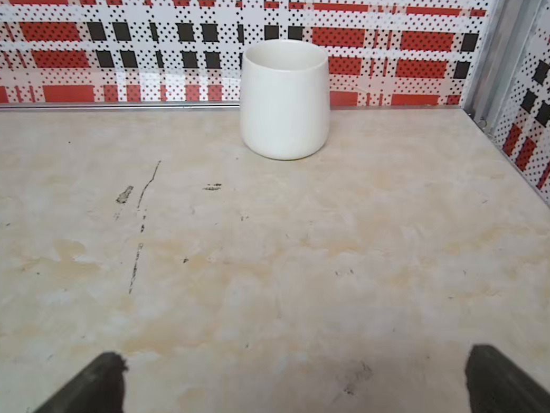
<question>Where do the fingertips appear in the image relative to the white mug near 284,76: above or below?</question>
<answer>below</answer>
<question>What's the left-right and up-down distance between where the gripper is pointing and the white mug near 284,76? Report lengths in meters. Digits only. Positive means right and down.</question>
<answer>-0.010, -0.024</answer>
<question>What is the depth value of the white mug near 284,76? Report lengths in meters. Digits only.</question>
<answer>0.309</answer>
